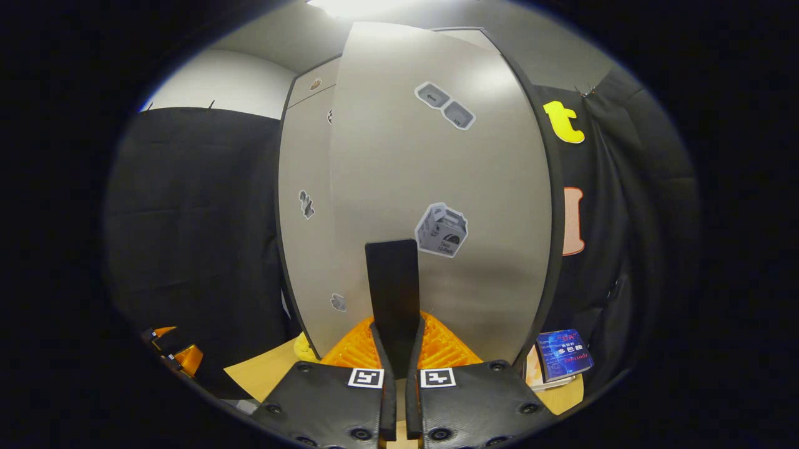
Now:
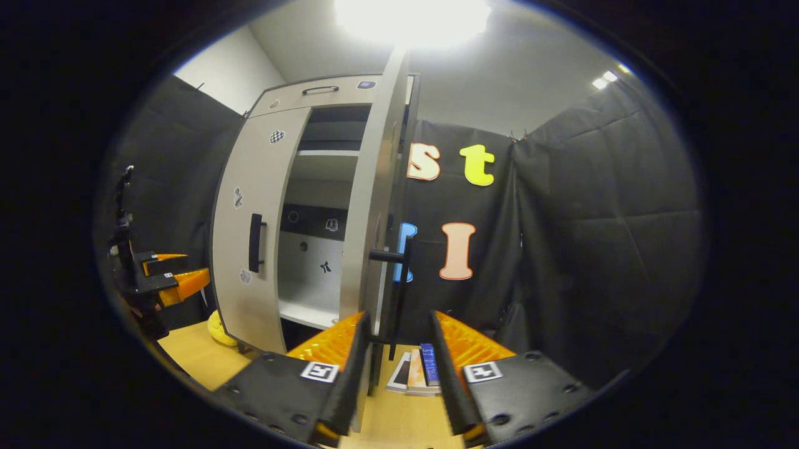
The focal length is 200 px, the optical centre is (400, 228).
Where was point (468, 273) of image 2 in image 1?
[581, 244]
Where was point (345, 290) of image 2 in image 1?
moved
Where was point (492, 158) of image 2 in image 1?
[573, 114]
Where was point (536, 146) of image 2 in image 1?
[608, 100]
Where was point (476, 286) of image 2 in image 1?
[586, 258]
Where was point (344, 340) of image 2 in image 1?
on the gripper
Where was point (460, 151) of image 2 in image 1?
[544, 108]
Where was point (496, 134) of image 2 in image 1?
[563, 89]
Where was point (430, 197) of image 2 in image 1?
hidden
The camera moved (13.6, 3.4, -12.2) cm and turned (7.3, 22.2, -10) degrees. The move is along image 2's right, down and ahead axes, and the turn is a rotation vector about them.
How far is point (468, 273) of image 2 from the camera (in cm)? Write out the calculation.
Match in image 1: (581, 244)
Lens distortion: too large to triangulate
Estimated depth ≈ 95.7 cm
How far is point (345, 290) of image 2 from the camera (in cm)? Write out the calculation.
Match in image 1: it moved, so can't triangulate
Estimated depth ≈ 13.7 cm
